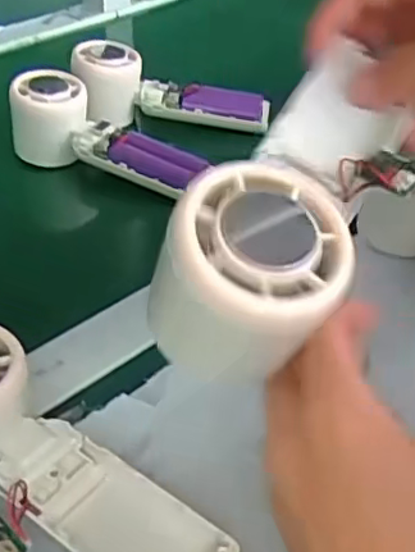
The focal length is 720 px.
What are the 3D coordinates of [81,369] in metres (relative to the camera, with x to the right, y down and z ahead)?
(-0.068, 0.050, 0.386)

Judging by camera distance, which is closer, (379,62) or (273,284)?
(273,284)

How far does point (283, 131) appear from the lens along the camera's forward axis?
0.283m

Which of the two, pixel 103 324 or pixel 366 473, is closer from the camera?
pixel 366 473

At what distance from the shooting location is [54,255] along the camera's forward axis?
1.931 feet

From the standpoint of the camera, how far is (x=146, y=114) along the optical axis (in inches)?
23.77

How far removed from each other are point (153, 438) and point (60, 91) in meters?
0.308

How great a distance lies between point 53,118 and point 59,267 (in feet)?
0.403

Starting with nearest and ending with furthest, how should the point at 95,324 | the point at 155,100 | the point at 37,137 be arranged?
1. the point at 95,324
2. the point at 37,137
3. the point at 155,100

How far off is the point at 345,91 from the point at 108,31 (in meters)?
0.590

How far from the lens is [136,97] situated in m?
0.602

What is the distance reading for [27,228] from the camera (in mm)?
582

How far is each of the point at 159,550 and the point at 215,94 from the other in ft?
1.331

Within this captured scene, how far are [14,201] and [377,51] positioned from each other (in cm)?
34.6

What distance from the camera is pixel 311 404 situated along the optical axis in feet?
0.795

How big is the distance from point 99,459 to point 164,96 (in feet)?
1.196

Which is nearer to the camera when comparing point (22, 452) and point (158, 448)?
point (22, 452)

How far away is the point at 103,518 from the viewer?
0.983 ft

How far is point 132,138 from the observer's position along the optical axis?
1.743 feet

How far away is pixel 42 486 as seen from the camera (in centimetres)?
30.0

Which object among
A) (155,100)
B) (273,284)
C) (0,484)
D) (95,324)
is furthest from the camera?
(155,100)

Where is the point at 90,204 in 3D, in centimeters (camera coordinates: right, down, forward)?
(-9.0, -5.5, 55.9)

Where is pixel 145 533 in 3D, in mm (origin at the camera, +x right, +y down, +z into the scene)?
(-25, 106, 293)
